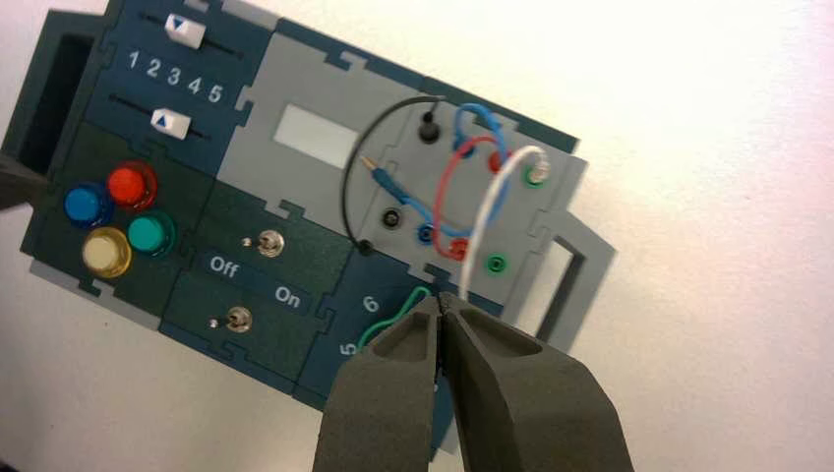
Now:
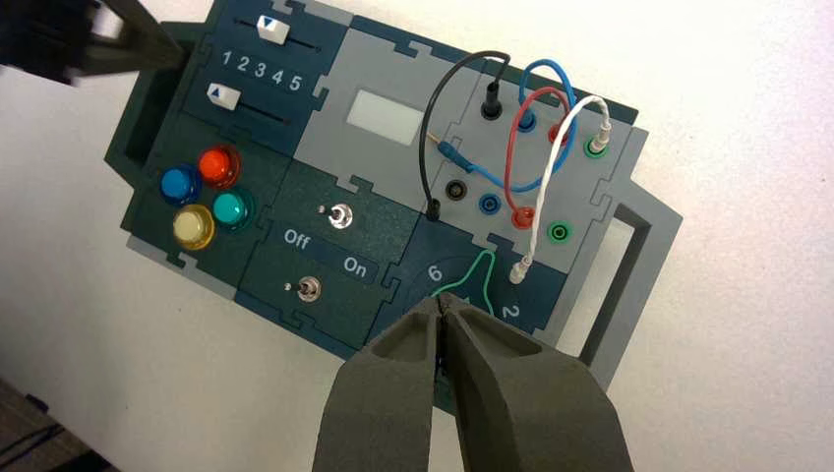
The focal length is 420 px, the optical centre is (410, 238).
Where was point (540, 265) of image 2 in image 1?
[477, 297]
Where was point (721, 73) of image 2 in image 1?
[663, 86]
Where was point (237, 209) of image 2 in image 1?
[156, 235]
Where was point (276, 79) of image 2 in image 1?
[193, 88]
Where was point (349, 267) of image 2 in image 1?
[281, 298]
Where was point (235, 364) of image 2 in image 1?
[171, 379]
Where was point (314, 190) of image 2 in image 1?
[241, 214]
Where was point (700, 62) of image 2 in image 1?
[644, 74]
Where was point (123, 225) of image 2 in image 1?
[23, 249]
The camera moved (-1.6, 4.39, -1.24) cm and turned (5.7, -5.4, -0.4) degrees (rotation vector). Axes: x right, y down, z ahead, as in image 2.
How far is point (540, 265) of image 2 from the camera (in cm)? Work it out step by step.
Match in image 1: (477, 297)
Lens distortion: small
Without the rotation = (477, 297) rotated by (-5.7, 5.4, 0.4) degrees = (520, 343)
Parallax in y = 343 - 265 = 78 px
Pixels from centre = 343 - 238 = 105 px
Depth = (focal length × move down - pixels from centre × move ahead) / parallax = (420 × 4.39 - 105 × (-1.24)) / 78 = (1843.8 - (-130.2)) / 78 = 1974 / 78 = 25.3 cm
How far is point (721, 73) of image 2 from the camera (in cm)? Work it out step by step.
Match in image 1: (663, 86)
Lens distortion: small
Without the rotation = (663, 86) rotated by (-5.7, 5.4, 0.4) degrees = (712, 126)
Parallax in y = 126 - 73 = 53 px
Pixels from centre = 126 - 238 = -112 px
Depth = (focal length × move down - pixels from centre × move ahead) / parallax = (420 × 4.39 - (-112) × (-1.24)) / 53 = (1843.8 - 138.88) / 53 = 1704.92 / 53 = 32.2 cm
